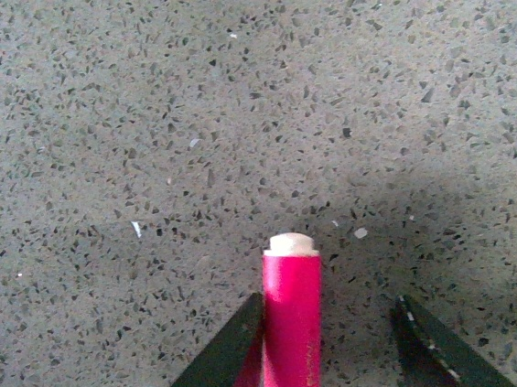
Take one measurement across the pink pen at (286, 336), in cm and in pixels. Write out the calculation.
Physical size ≈ 1.4 cm
Opposite edges: (264, 336), (319, 336)
Size in the image = 319 - 264 = 55 px
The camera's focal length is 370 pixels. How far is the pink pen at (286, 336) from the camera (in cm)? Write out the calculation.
Depth = focal length × physical size / size in the image = 370 × 1.4 / 55 = 9.4 cm
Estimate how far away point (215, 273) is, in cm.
11.1
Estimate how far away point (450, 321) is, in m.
0.099
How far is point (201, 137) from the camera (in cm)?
11.4
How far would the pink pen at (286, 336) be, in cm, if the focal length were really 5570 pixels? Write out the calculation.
Depth = focal length × physical size / size in the image = 5570 × 1.4 / 55 = 141.8 cm
